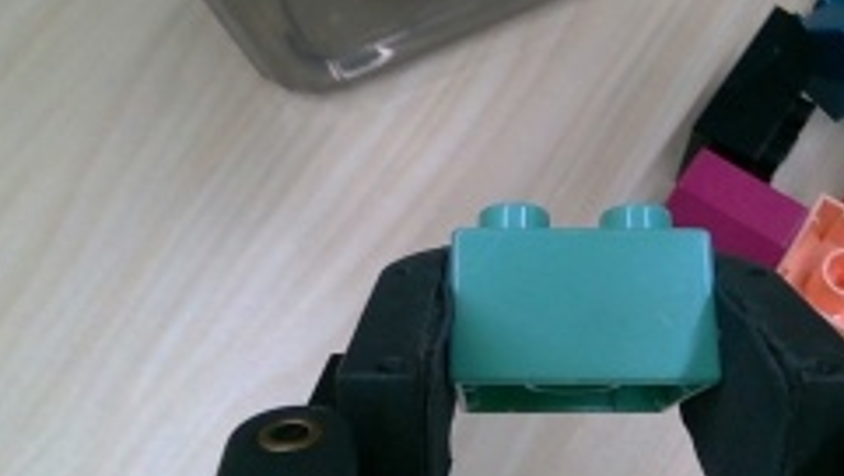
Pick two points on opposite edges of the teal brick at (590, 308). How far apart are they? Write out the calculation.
Physical size ≈ 3.2 cm
Edge pixels: (453, 308), (712, 308)
Size in pixels = 712 − 453 = 259 px
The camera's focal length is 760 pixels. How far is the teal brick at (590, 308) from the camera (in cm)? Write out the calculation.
Distance = focal length × physical size ÷ size in pixels = 760 × 3.2 ÷ 259 = 9.4 cm
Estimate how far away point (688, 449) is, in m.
0.20
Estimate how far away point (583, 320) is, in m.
0.10
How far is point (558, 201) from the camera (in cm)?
23.2
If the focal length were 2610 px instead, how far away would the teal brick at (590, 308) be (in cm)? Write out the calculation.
Distance = focal length × physical size ÷ size in pixels = 2610 × 3.2 ÷ 259 = 32.2 cm
